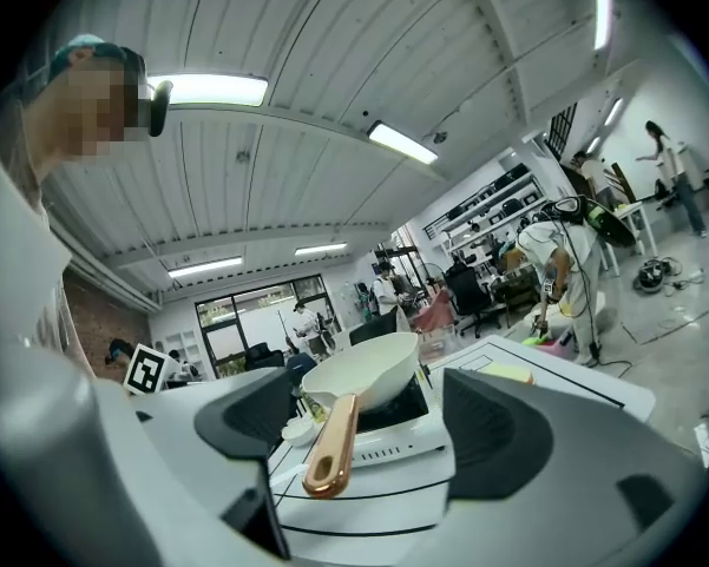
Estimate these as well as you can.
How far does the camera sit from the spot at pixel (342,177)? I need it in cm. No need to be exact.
Roughly 230 cm
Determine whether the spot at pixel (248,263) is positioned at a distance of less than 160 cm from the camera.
Nope
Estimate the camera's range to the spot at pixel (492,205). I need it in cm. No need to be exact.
Roughly 239 cm
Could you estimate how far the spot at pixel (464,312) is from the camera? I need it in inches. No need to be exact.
Roughly 94 in
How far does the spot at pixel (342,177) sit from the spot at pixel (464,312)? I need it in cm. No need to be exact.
Roughly 266 cm
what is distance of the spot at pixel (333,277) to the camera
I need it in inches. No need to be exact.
Roughly 183 in
